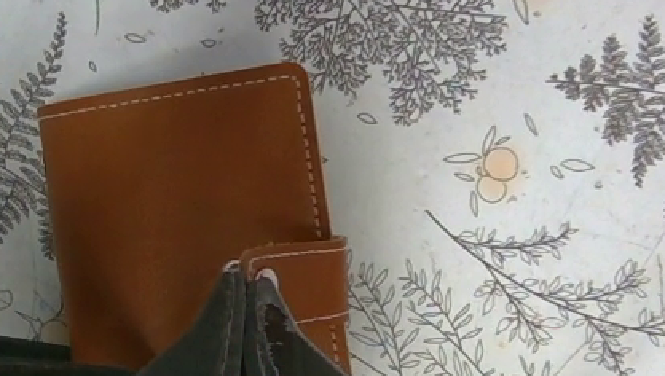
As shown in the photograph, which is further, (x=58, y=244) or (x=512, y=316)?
(x=512, y=316)

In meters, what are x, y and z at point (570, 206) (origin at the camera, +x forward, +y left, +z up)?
(0.210, -0.068, -0.006)

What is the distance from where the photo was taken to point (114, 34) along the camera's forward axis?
0.195 meters

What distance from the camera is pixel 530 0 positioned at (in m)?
0.205

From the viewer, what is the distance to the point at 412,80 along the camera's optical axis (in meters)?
0.203

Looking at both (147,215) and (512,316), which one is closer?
(147,215)

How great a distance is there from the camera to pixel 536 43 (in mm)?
206

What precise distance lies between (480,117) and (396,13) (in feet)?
0.126

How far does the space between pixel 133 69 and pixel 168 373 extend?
0.420 ft

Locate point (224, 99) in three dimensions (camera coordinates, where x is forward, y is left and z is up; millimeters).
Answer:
(179, 29, 23)

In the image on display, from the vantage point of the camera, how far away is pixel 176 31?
0.644ft

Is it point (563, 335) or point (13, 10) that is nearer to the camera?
point (13, 10)

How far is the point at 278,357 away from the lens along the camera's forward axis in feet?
0.314

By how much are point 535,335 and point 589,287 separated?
0.021m

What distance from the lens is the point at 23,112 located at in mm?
194

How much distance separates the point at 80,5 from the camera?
0.193 m

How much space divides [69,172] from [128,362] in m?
0.054

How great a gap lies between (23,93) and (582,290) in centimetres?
17.4

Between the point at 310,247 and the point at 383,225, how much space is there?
1.45 inches

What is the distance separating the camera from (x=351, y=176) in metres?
0.203

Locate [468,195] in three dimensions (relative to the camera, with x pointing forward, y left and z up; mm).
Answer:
(207, -39, -2)
